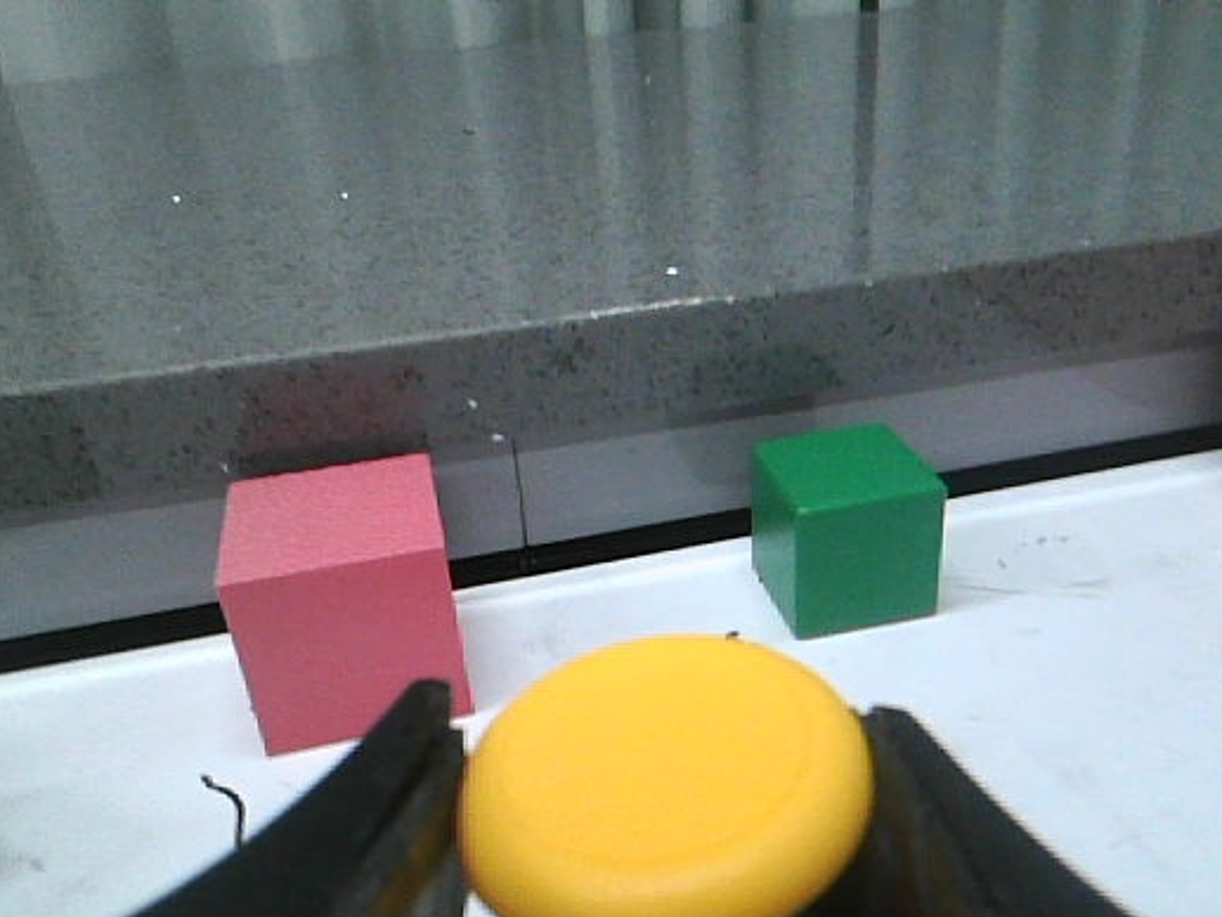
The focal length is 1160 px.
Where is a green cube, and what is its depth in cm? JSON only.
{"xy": [849, 506], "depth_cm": 34.8}
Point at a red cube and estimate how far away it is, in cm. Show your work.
Pixel: (334, 589)
Edge pixels: (229, 623), (449, 581)
Size in the image = sqrt((449 - 229)^2 + (623 - 581)^2) = 224 px
True size: about 5.8 cm
Depth = focal length * true size / size in the image = 1160 * 5.8 / 224 = 30.0 cm
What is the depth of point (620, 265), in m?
0.409
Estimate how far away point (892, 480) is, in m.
0.356
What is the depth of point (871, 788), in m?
0.103
